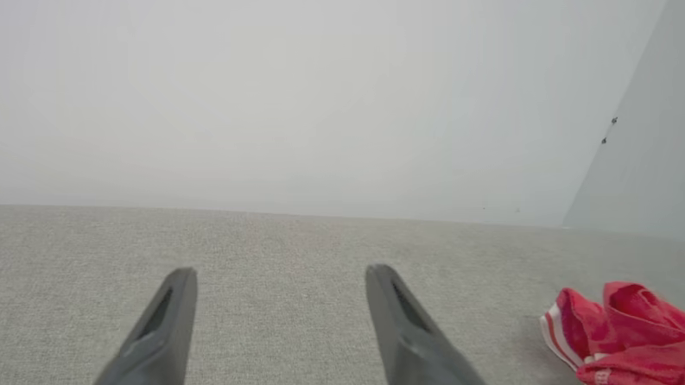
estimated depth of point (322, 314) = 31.1 centimeters
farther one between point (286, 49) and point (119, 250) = point (286, 49)
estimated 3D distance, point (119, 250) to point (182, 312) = 31.1 centimeters
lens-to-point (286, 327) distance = 29.1 centimeters
